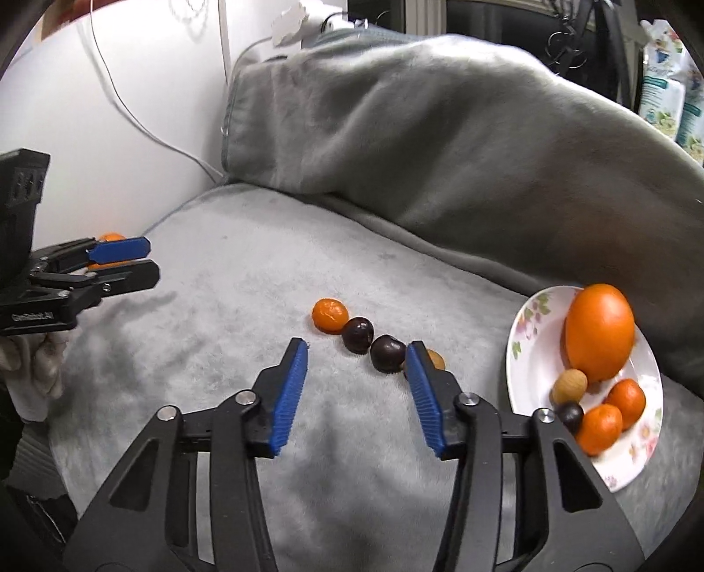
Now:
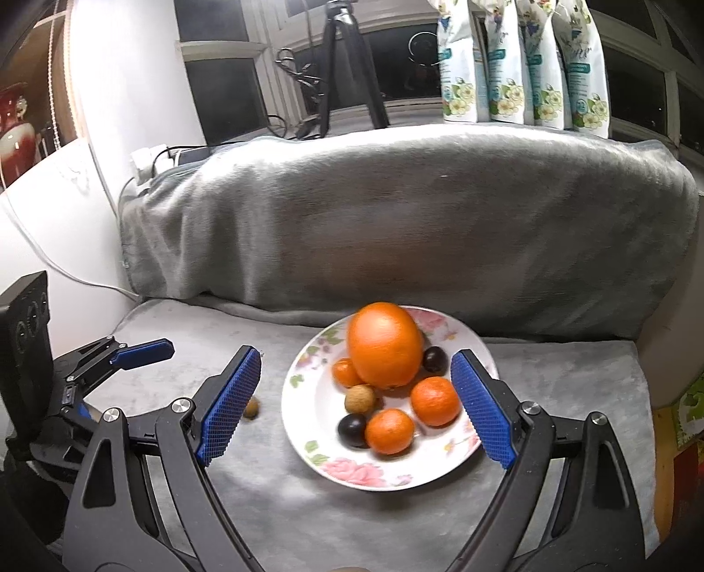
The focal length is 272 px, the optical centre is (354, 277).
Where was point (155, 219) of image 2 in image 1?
[319, 75]
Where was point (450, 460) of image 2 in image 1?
[635, 466]
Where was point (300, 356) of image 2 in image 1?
[518, 318]
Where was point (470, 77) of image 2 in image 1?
[676, 115]
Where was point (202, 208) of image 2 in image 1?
[422, 83]
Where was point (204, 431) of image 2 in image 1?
on the gripper
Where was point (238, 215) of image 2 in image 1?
[478, 113]
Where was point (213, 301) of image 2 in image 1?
[348, 208]
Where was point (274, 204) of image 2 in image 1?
[560, 126]
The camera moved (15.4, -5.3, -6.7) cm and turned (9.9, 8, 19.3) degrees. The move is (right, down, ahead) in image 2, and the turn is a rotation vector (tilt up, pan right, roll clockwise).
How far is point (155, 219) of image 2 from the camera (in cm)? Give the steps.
Same point in image 1: (319, 75)
Lens distortion: too large to triangulate
Depth by eye ≈ 29.6 cm
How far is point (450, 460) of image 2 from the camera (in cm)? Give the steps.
Same point in image 1: (635, 466)
Lens distortion: too large to triangulate
Depth by eye ≈ 14.5 cm
